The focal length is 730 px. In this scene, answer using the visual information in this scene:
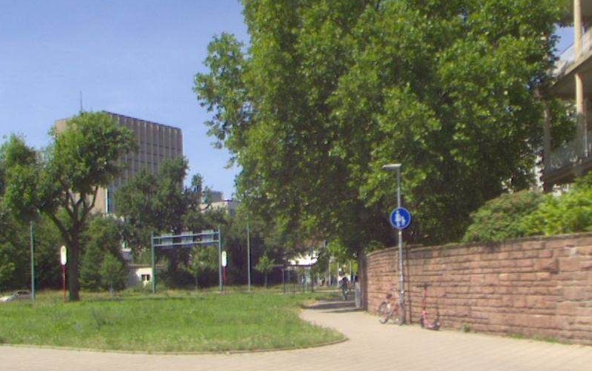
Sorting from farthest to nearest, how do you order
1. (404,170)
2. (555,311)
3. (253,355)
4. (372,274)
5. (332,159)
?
(332,159) → (372,274) → (404,170) → (555,311) → (253,355)

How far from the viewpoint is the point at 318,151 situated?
29810mm

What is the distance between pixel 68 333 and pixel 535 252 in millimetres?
12374

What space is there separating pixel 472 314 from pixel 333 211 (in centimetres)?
2654

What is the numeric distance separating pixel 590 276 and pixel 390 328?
7.15m

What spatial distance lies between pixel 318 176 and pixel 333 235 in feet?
46.6

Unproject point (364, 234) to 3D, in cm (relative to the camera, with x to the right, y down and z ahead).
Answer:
(393, 268, 4131)

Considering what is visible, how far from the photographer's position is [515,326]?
1655cm

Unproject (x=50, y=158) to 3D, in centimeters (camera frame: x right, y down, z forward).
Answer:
(-1409, -142, 4267)

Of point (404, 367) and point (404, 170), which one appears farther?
point (404, 170)

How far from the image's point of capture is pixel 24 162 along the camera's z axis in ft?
142

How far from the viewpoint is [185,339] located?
1704cm

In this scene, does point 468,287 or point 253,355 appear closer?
point 253,355

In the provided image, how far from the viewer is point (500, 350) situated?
14.2 meters

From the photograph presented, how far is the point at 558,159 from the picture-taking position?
3645 cm

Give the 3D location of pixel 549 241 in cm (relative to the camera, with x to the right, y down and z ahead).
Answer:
(549, 117, 1568)

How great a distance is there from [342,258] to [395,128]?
54.6 ft

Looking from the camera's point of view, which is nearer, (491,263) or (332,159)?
(491,263)

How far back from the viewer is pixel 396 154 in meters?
26.0

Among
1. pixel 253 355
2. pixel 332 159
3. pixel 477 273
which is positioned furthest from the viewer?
pixel 332 159

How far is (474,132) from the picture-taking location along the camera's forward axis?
26915 millimetres

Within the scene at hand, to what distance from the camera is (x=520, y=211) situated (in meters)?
17.4

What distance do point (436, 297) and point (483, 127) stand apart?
7406 millimetres
